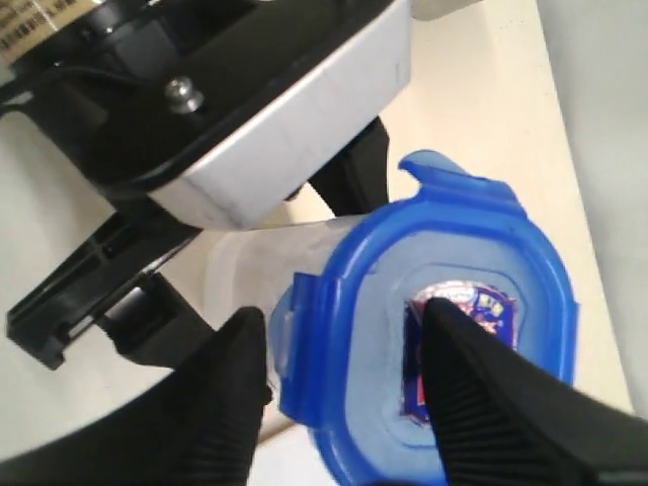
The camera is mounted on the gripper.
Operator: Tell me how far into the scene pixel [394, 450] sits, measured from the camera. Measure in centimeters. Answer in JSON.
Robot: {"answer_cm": 12.3}
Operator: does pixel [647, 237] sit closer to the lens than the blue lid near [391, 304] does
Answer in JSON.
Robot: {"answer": false}
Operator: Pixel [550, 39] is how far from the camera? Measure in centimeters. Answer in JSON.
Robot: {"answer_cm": 42.7}
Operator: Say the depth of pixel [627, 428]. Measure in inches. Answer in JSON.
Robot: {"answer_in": 2.5}
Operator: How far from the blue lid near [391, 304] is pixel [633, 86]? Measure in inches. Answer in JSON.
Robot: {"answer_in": 14.9}
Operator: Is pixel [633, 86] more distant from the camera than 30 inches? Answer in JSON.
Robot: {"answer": false}
